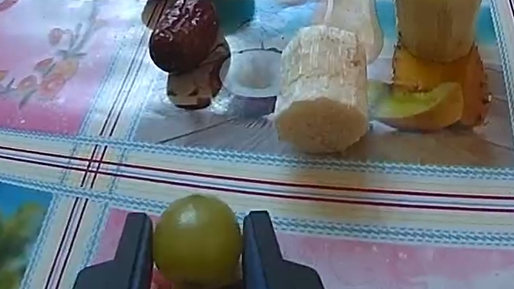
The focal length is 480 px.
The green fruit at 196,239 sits 10.6 cm from the camera.
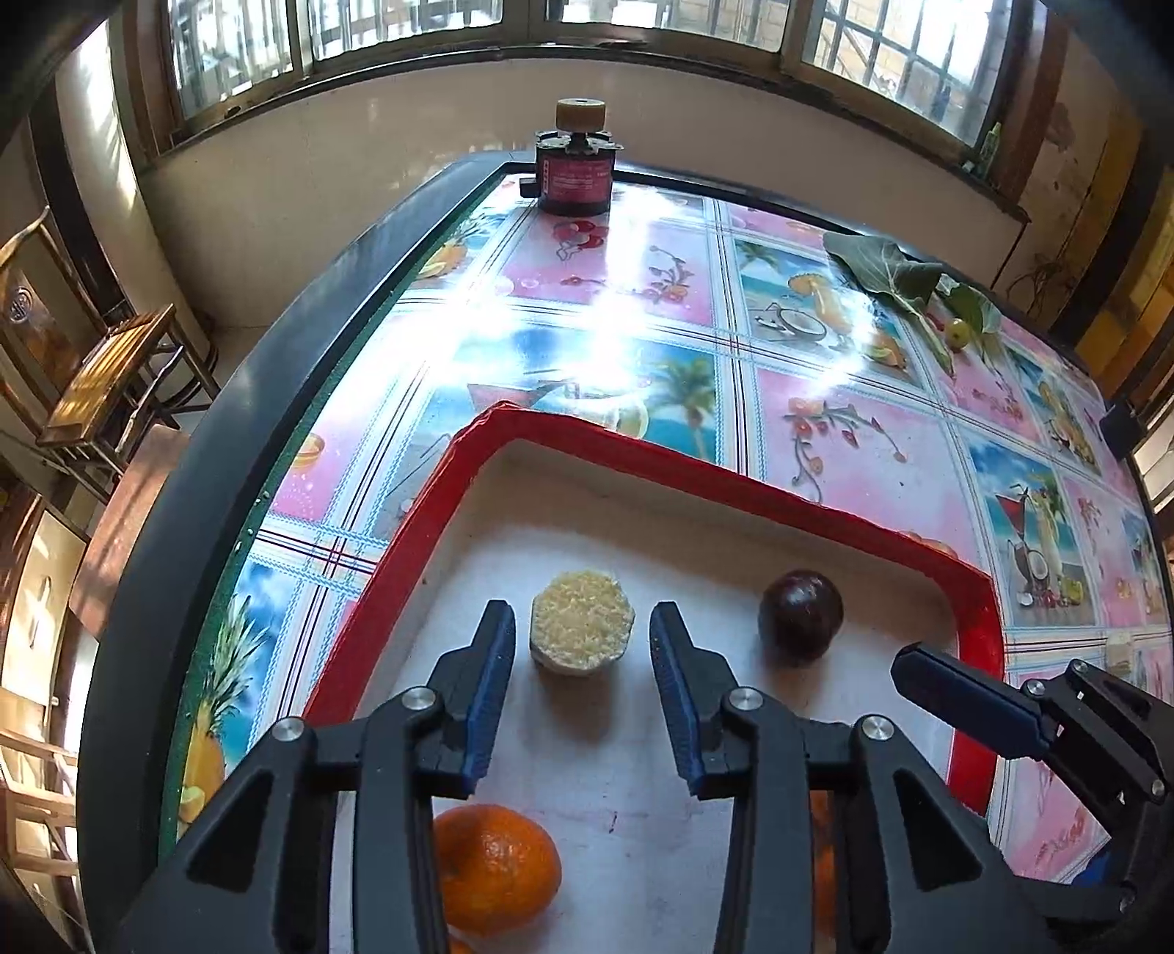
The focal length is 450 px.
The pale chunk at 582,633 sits 10.5 cm from the camera.
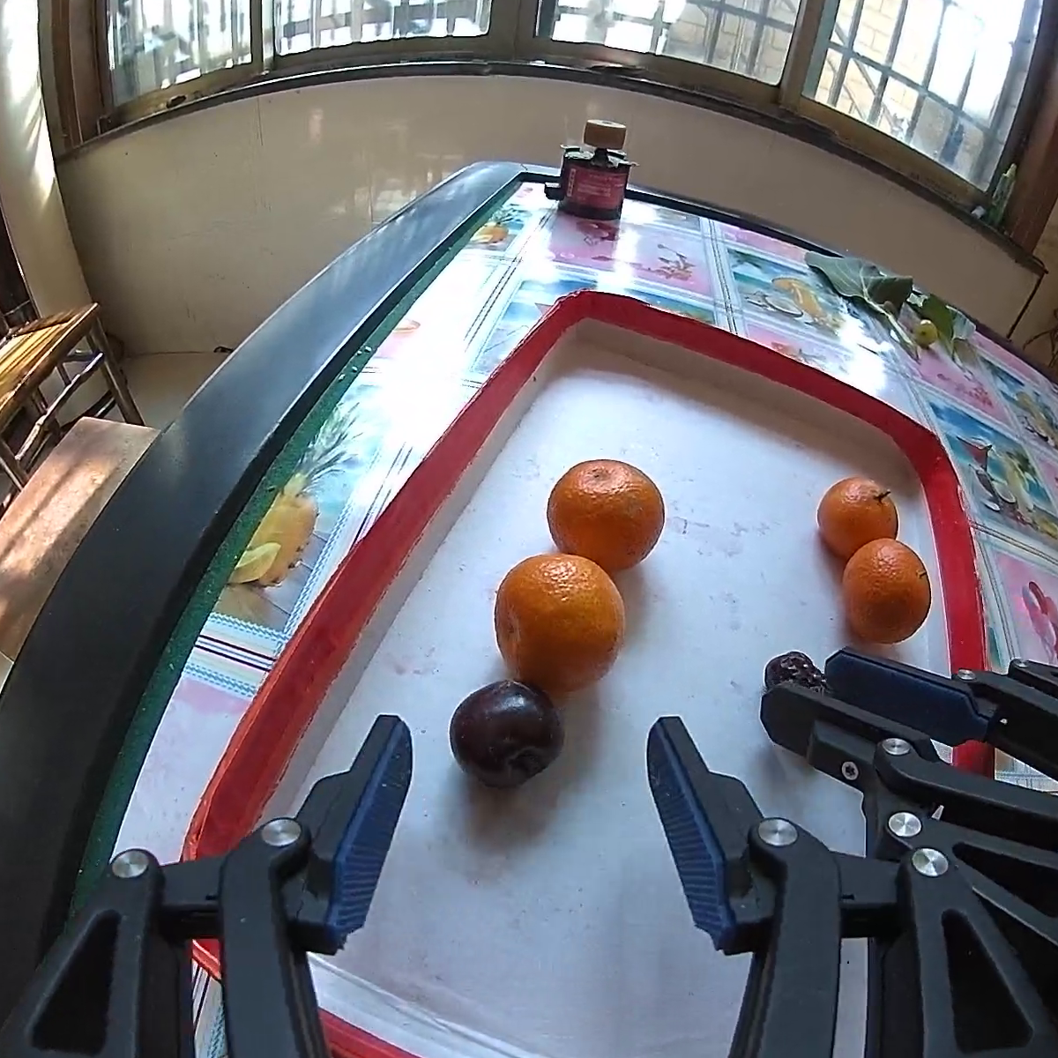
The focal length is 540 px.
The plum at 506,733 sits 11.9 cm from the camera.
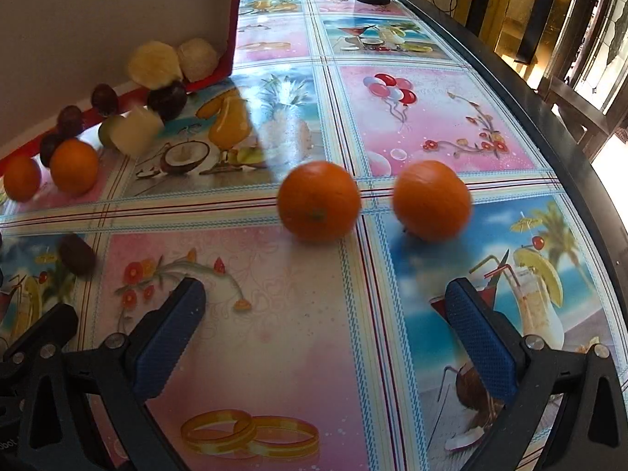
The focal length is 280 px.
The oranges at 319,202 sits 10.4 cm from the camera.
